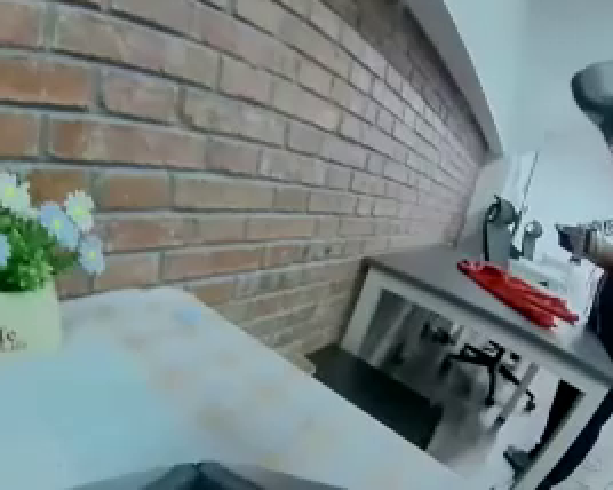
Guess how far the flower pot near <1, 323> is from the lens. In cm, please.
22.2 centimetres
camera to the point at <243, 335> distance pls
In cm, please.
44.7 centimetres
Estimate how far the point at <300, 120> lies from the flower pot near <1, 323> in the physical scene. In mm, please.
607 millimetres
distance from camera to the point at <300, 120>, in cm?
67.6 centimetres
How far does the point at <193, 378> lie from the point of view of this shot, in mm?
325 millimetres
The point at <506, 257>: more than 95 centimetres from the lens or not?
Yes
